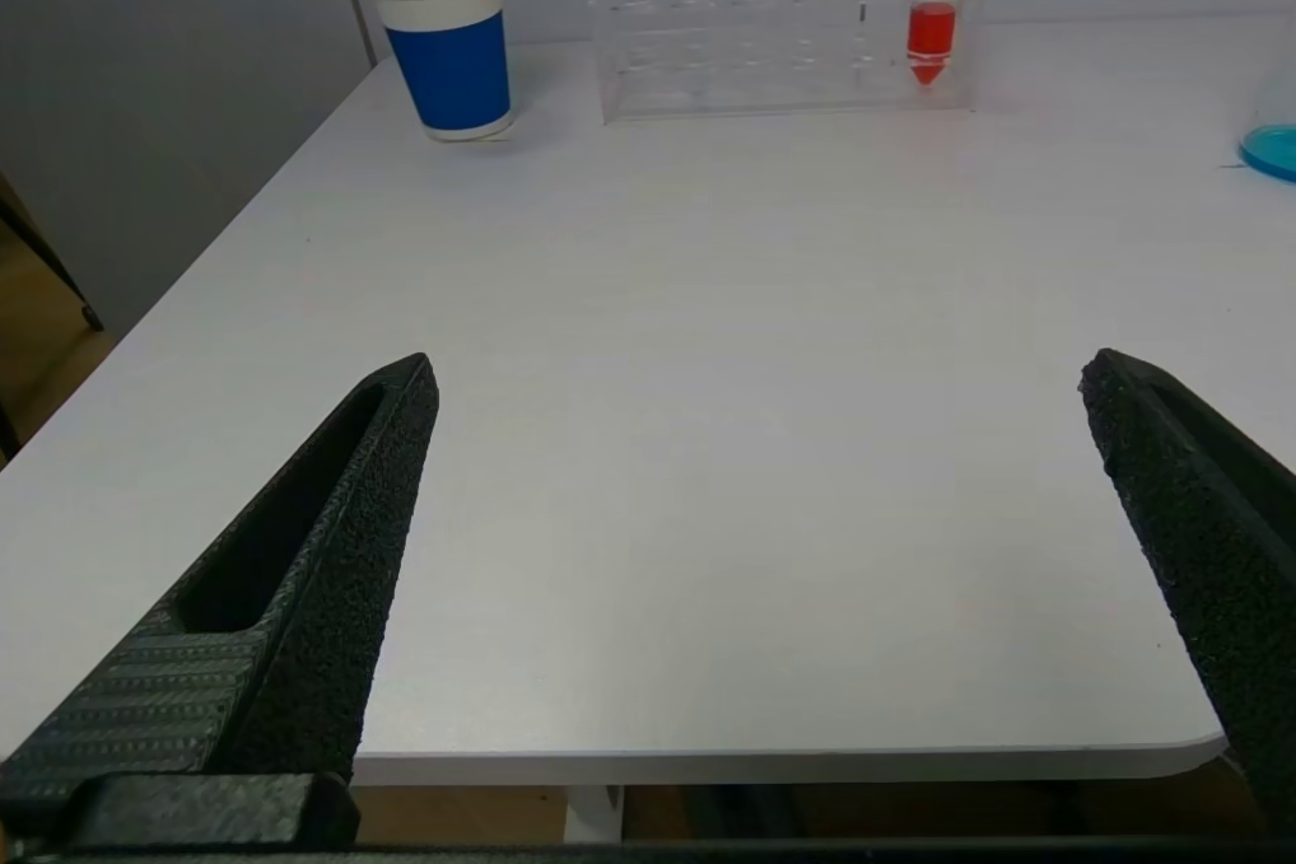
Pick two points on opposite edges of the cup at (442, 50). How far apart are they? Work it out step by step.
Physical size: about 6.5 cm
Endpoints: (396, 54), (505, 45)
Size in pixels = sqrt((505 - 396)^2 + (54 - 45)^2) = 109 px
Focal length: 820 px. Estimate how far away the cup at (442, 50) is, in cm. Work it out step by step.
Depth = focal length * physical size / size in pixels = 820 * 6.5 / 109 = 48.9 cm
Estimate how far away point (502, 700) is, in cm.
22.9
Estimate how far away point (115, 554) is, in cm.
27.8
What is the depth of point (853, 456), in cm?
29.4
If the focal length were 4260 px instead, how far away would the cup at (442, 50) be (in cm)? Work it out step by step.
Depth = focal length * physical size / size in pixels = 4260 * 6.5 / 109 = 254.0 cm
